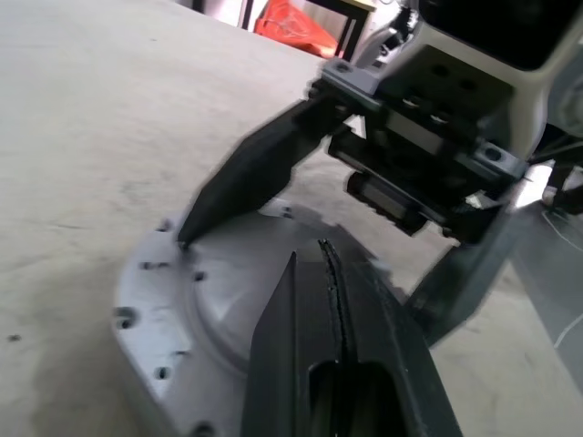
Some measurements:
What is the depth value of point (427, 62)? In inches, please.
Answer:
4.4
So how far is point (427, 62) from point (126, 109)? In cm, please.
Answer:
19.2
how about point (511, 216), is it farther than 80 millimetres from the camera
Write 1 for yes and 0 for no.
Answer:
1
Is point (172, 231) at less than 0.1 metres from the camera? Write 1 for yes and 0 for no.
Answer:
0
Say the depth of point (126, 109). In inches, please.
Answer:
9.0
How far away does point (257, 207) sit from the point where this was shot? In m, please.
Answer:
0.136
